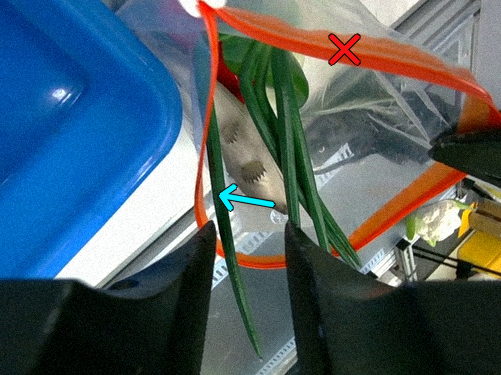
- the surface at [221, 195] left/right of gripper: left
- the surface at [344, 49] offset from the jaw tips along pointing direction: 0.7 centimetres
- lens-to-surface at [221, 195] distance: 13.7 centimetres
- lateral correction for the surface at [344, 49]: right
